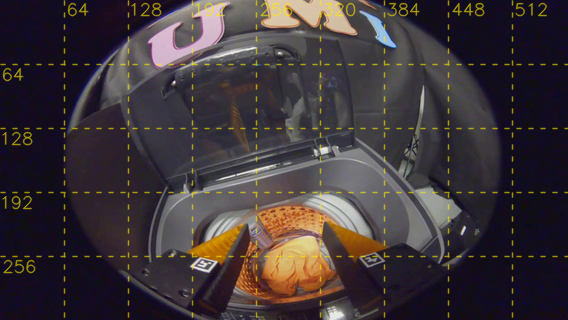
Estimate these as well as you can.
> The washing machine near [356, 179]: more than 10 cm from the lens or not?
Yes.
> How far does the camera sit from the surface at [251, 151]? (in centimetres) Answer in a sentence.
In this image, the depth of the surface at [251, 151] is roughly 21.9 cm.
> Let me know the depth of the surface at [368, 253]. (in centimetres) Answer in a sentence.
The camera's distance to the surface at [368, 253] comes out to 7.2 cm.
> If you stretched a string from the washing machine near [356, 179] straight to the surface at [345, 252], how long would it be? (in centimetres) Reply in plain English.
Straight-line distance, the washing machine near [356, 179] to the surface at [345, 252]: 15.6 cm.
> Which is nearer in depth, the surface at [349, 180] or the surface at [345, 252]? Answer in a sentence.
In this photo, of the surface at [349, 180] and the surface at [345, 252], the one closer to the camera is the surface at [345, 252].
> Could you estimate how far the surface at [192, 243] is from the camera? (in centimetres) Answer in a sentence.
From the lens, the surface at [192, 243] is about 16.2 cm away.
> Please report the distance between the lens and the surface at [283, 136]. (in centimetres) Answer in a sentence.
Along the camera's viewing axis, the surface at [283, 136] is 21.8 cm out.
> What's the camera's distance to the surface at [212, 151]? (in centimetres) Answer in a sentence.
As far as I can tell, the surface at [212, 151] is 20.5 cm from the camera.
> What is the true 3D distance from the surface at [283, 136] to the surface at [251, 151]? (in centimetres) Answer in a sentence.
As the crow flies, the surface at [283, 136] to the surface at [251, 151] is 5.5 cm.
